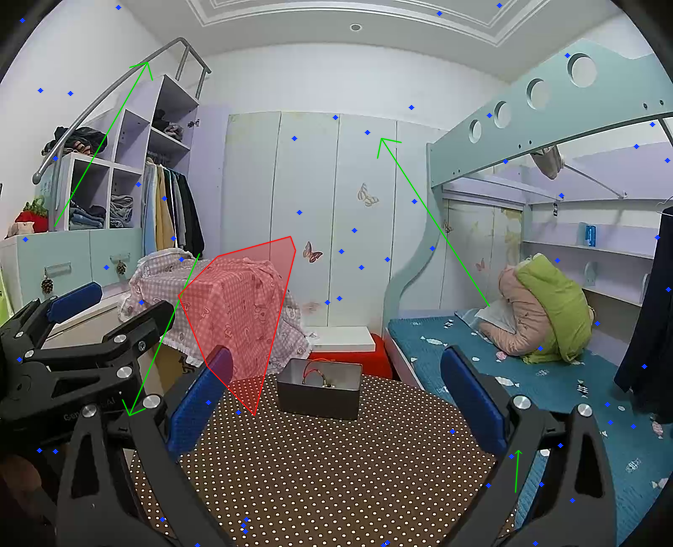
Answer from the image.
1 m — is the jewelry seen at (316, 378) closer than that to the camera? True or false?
True

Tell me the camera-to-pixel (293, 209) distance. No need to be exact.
Roughly 1.61 m.

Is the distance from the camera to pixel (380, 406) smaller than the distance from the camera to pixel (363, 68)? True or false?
True

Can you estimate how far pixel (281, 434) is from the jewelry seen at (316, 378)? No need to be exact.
The distance is about 0.16 m.

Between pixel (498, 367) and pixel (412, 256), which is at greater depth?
Pixel (412, 256), it's more distant.

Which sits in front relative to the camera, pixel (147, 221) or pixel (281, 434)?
Should be pixel (281, 434).

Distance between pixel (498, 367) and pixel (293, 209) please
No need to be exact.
Around 1.49 m.

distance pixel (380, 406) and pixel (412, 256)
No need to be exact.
Looks like 1.37 m.

